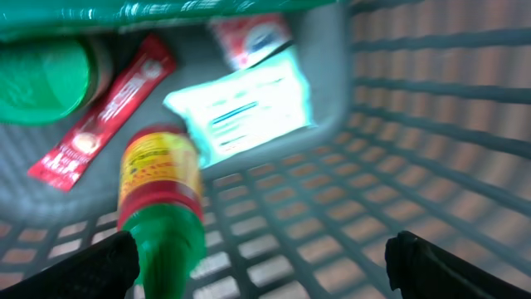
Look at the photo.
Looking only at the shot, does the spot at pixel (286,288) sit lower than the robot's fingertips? yes
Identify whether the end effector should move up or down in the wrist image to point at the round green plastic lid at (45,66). up
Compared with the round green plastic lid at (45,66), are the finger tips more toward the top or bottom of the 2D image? bottom
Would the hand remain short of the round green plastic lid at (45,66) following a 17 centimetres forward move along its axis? no
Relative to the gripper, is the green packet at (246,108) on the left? yes
